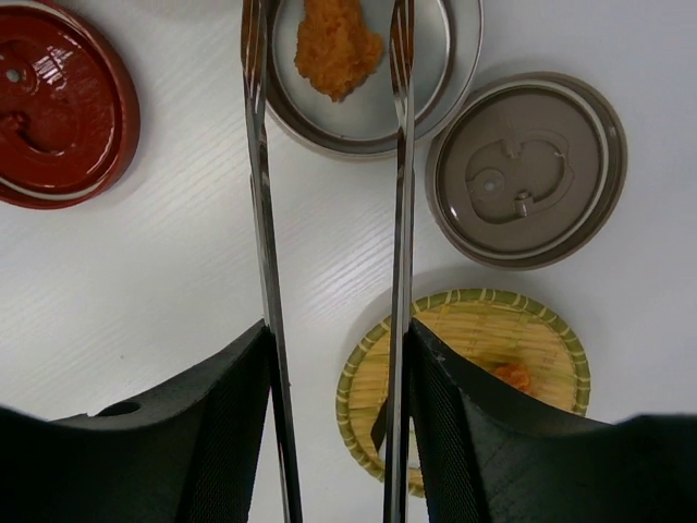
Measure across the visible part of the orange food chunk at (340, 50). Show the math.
Real size ≈ 4.4 cm
Endpoints: (297, 50), (382, 50)
Apparent size = 382 − 297 = 85 px
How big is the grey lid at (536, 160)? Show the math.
Real size ≈ 11.7 cm
Endpoints: (464, 253), (591, 90)
Apparent size = √((591 − 464)² + (253 − 90)²) = 207 px
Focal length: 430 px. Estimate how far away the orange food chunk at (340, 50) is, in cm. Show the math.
Distance from the camera = focal length × real size ÷ apparent size = 430 × 4.4 ÷ 85 = 22.3 cm
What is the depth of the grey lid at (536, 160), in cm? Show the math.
Distance from the camera = focal length × real size ÷ apparent size = 430 × 11.7 ÷ 207 = 24.3 cm
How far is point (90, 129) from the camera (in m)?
0.247
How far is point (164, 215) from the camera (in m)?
0.273
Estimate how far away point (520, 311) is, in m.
0.279
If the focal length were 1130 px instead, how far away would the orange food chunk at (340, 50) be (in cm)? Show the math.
Distance from the camera = focal length × real size ÷ apparent size = 1130 × 4.4 ÷ 85 = 58.5 cm
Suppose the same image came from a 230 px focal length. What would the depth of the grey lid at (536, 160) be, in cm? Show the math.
Distance from the camera = focal length × real size ÷ apparent size = 230 × 11.7 ÷ 207 = 13.0 cm
